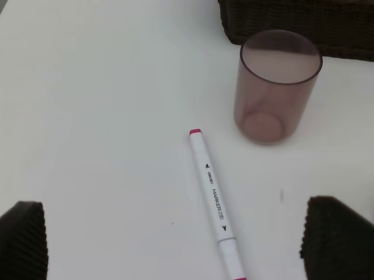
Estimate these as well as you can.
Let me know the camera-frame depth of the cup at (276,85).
Approximately 34.2cm.
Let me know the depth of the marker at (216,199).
Approximately 36.0cm.
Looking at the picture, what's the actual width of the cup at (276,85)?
Approximately 5.9cm.
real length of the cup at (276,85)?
Approximately 10.0cm.
